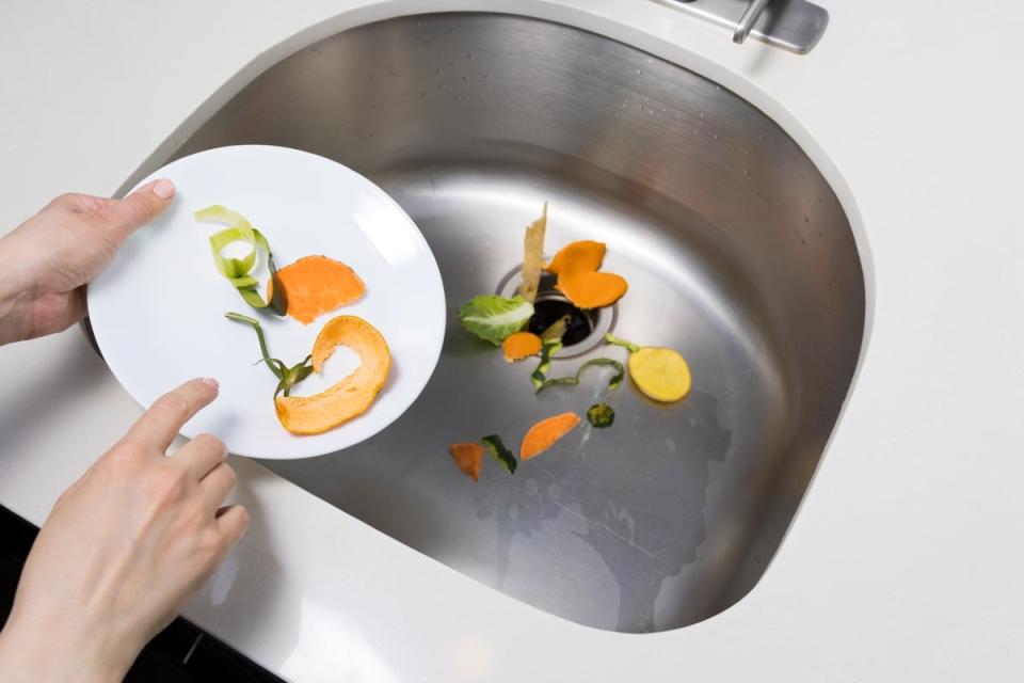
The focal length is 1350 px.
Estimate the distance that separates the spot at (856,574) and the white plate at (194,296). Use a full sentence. The estimated distance from the white plate at (194,296) to the spot at (856,574) is 475 millimeters.
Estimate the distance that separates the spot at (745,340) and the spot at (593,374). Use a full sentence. The estimated distance from the spot at (593,374) to the spot at (745,340) is 135 millimeters.
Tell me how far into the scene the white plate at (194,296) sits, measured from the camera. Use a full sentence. Judging by eye, the white plate at (194,296) is 930 millimeters from the camera.
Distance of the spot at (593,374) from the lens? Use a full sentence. From where the picture was taken, the spot at (593,374) is about 1140 millimeters away.
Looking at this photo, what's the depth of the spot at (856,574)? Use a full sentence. Seen from the camera, the spot at (856,574) lies at a depth of 817 millimeters.
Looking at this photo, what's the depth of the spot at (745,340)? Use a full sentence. In camera coordinates, the spot at (745,340) has a depth of 1155 millimeters.
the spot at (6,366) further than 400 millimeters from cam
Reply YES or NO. YES
